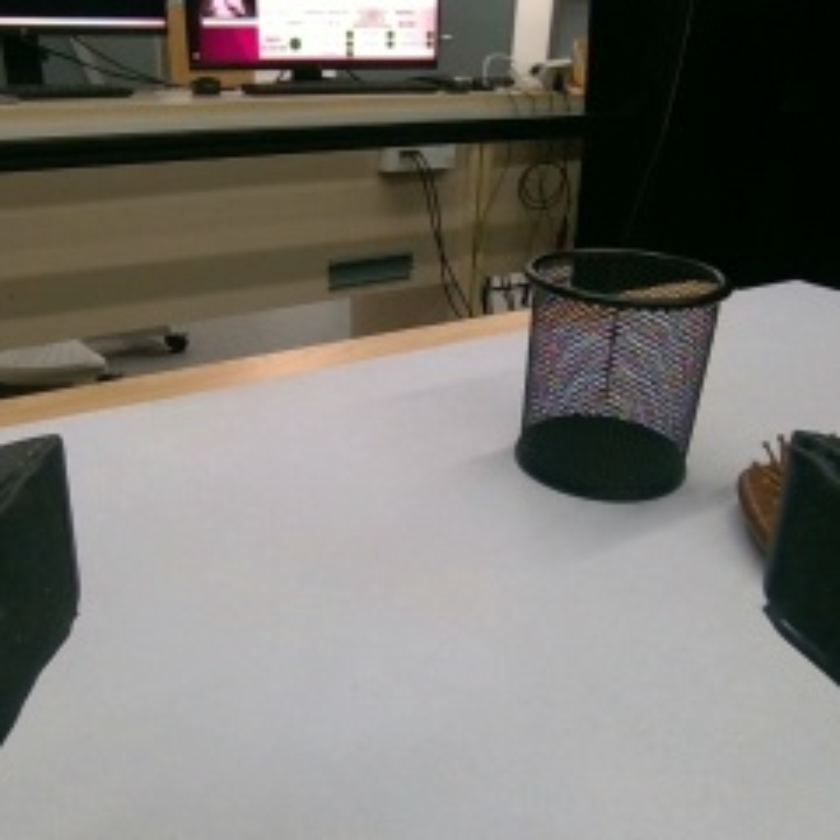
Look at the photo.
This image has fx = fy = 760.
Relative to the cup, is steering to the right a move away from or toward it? toward
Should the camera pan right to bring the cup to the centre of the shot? yes
